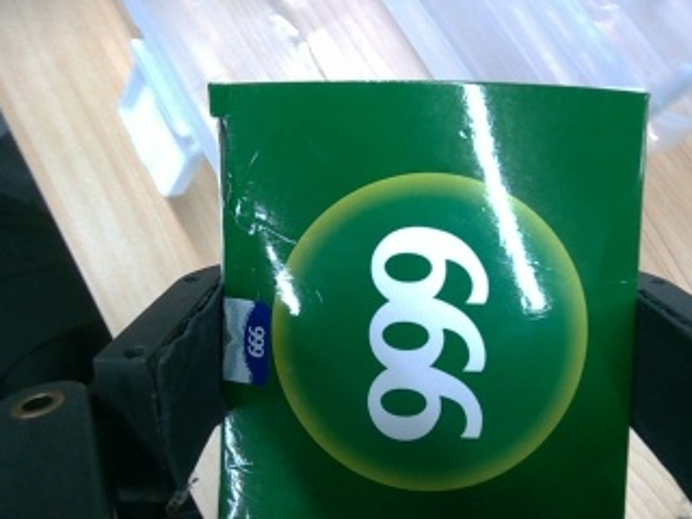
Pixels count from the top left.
Pick the nearer of the surface at (634, 225) and the surface at (664, 494).
The surface at (634, 225)

Estimate the distance from the camera to the surface at (193, 414). (in centimeters)
7.6 centimetres

Is the surface at (238, 141) less than 20 centimetres out from the lens? Return a boolean.
True

